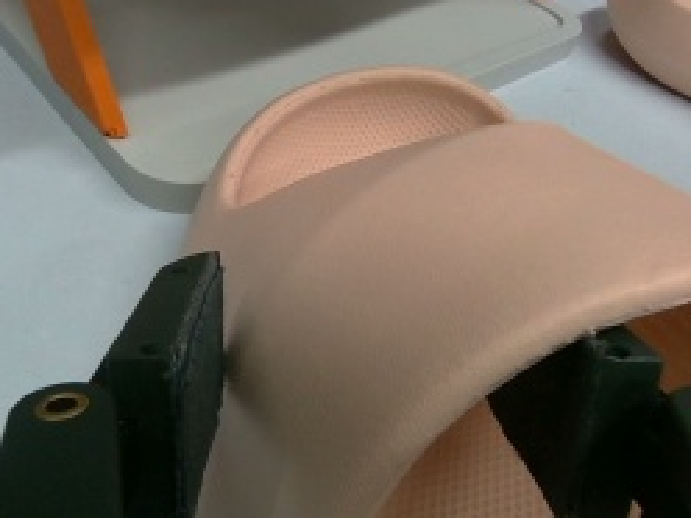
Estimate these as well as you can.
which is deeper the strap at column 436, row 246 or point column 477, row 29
point column 477, row 29
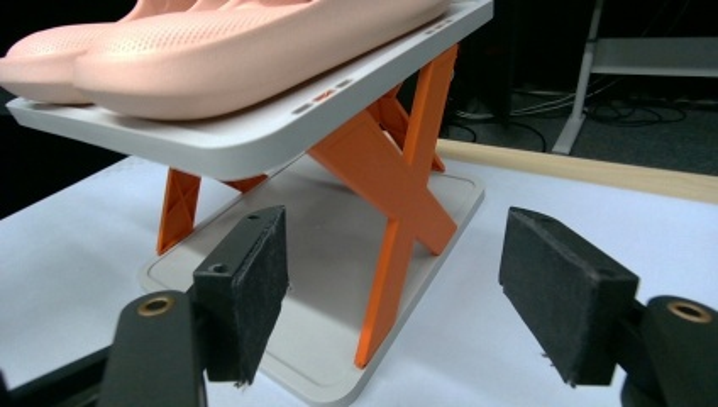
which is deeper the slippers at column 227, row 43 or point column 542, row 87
point column 542, row 87
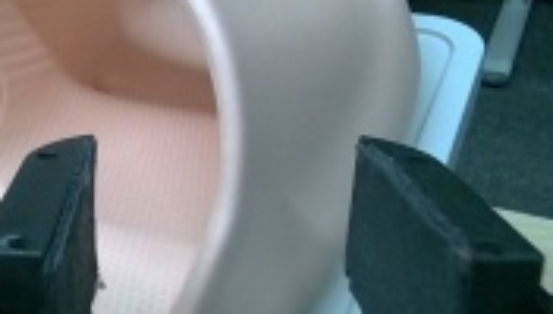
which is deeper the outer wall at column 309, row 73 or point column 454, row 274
outer wall at column 309, row 73
